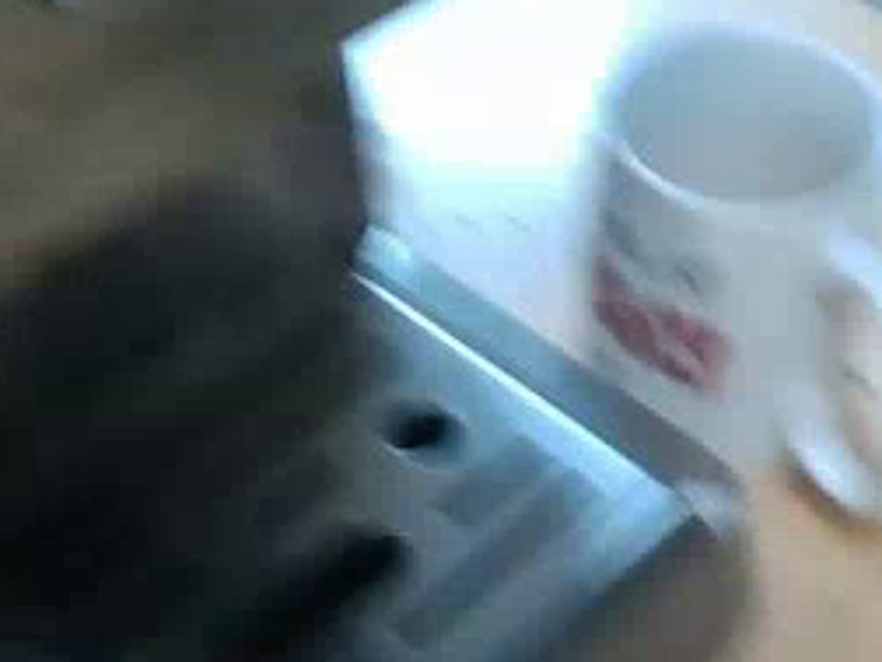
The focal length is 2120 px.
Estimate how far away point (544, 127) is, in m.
0.689
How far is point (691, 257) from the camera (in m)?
0.530
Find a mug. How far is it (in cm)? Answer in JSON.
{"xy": [761, 316], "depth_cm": 53.5}
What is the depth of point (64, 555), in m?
0.474
